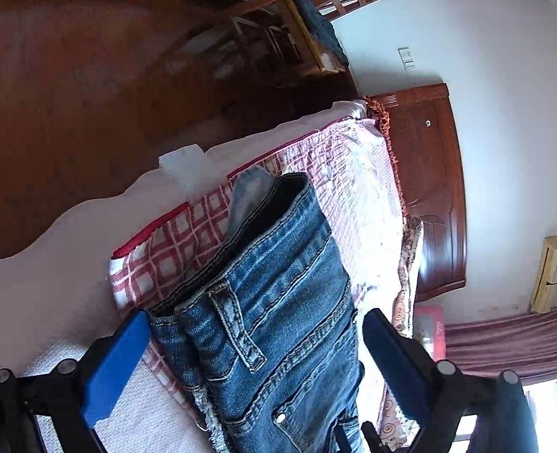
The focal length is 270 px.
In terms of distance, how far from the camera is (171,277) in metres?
0.11

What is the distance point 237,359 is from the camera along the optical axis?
0.12 metres

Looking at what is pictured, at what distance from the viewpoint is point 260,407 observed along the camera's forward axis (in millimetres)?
130

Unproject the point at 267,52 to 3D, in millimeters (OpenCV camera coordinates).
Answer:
(-33, -799, 1042)

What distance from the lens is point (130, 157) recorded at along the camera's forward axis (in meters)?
0.62

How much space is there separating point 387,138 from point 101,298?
1.49 m

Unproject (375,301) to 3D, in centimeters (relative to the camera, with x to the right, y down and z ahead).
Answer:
(22.5, 16.8, 57.1)

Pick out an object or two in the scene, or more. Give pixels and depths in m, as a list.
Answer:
- bed [51,338]: 0.064 m

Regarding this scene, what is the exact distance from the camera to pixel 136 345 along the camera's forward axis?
8.2cm

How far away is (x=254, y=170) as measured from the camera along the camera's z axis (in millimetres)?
163

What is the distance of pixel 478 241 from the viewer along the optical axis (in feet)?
6.04

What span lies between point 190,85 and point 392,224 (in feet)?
3.56

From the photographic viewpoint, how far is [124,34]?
57.8 cm

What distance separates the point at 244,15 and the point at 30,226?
108.7cm

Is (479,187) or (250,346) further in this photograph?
(479,187)

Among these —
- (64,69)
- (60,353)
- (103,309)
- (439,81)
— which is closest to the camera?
(60,353)

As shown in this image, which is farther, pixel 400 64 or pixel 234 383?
pixel 400 64

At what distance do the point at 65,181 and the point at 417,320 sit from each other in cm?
242.3
